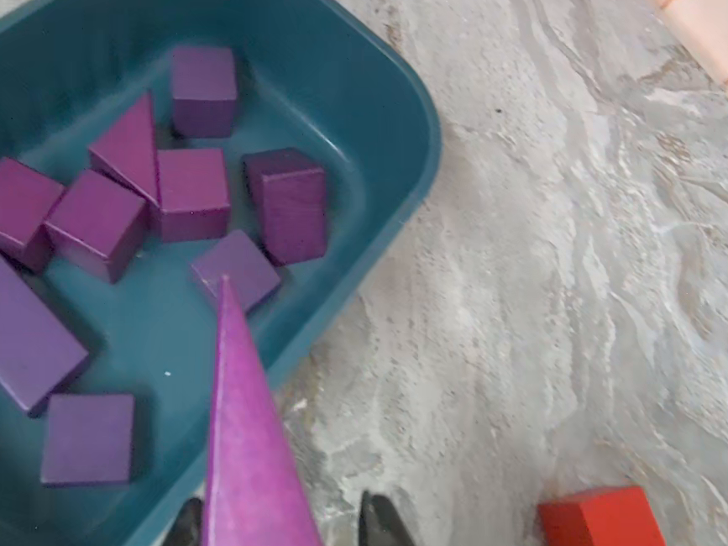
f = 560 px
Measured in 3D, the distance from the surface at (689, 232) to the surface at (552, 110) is 10 cm.
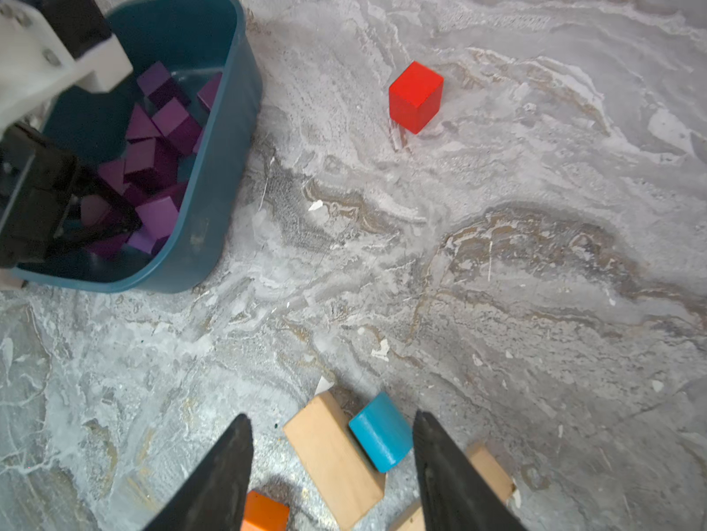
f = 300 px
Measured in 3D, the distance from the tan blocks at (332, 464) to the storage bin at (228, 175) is 21 cm.
